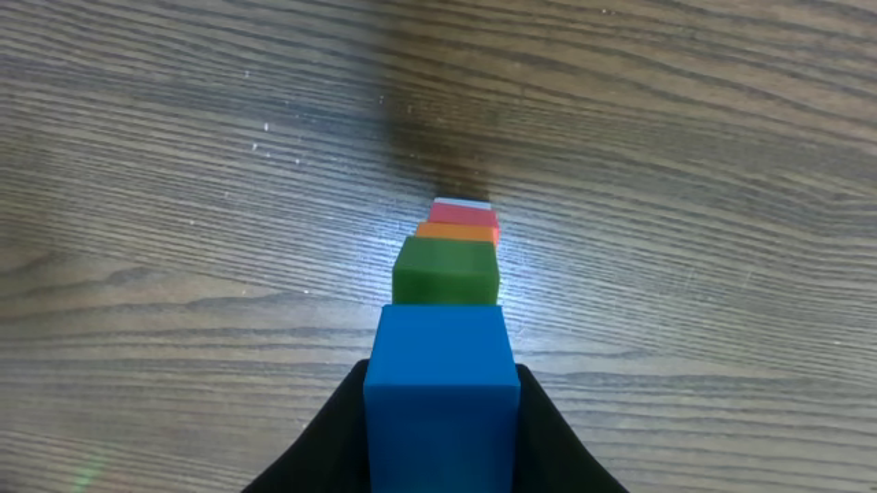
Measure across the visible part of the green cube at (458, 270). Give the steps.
Physical size: about 2.6 cm
Opposite edges: (394, 270), (498, 271)
Size in the image = sqrt((498 - 394)^2 + (271 - 270)^2) = 104 px
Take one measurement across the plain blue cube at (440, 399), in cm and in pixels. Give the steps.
Physical size: about 2.6 cm
Opposite edges: (365, 399), (518, 399)
Size in the image = 518 - 365 = 153 px
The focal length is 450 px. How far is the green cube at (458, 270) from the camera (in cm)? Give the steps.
Depth = focal length * physical size / size in the image = 450 * 2.6 / 104 = 11.2 cm
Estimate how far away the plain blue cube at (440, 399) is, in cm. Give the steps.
Depth = focal length * physical size / size in the image = 450 * 2.6 / 153 = 7.6 cm
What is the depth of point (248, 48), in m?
0.193
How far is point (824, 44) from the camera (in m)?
0.179
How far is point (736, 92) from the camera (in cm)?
18.5
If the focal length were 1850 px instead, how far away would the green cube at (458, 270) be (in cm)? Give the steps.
Depth = focal length * physical size / size in the image = 1850 * 2.6 / 104 = 46.2 cm
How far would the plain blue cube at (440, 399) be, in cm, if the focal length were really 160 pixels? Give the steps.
Depth = focal length * physical size / size in the image = 160 * 2.6 / 153 = 2.7 cm
